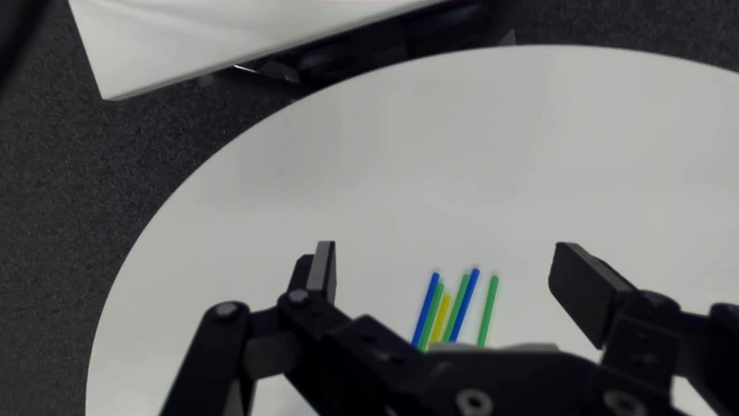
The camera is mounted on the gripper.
Distance of the point at 626,210 from the lens? [cm] Answer in a sentence.
Answer: Its depth is about 41.3 cm.
Distance of the point at 701,94 from the lens? [cm] Answer in a sentence.
Answer: Its depth is about 38.1 cm.
Distance of the point at 599,84 from the lens? [cm] Answer in a sentence.
Answer: Its depth is about 39.5 cm.
Distance of the point at 343,281 from the lens? [cm] Answer in a sentence.
Answer: Its depth is about 48.2 cm.
